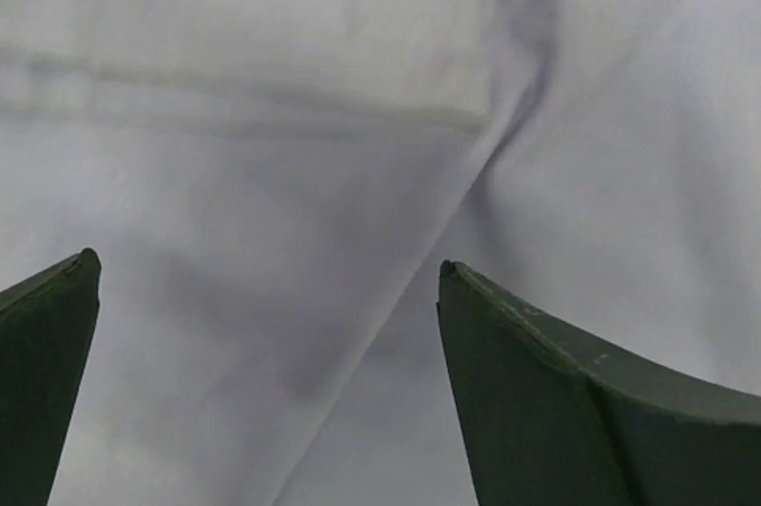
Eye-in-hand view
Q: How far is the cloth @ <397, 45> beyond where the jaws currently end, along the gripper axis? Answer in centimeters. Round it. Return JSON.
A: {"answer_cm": 8}
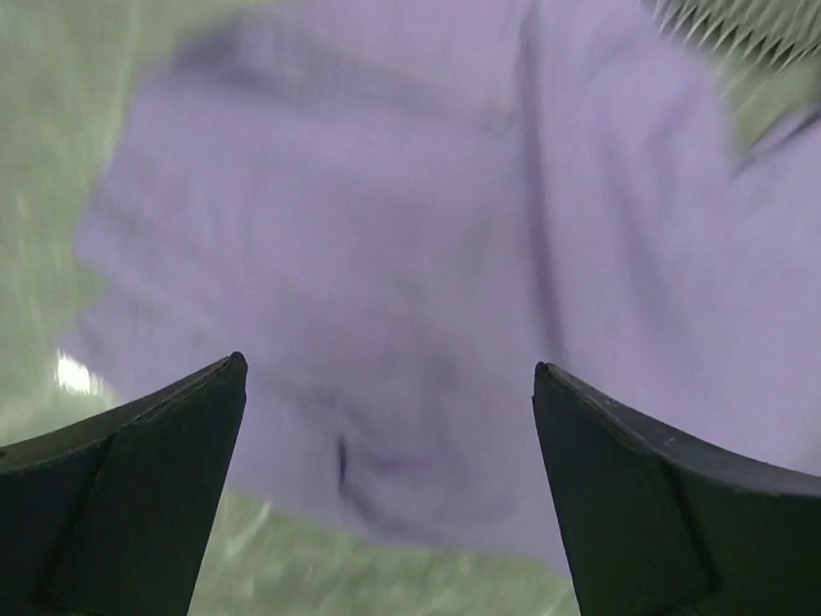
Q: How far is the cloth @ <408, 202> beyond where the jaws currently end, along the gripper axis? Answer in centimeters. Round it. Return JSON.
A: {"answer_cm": 15}
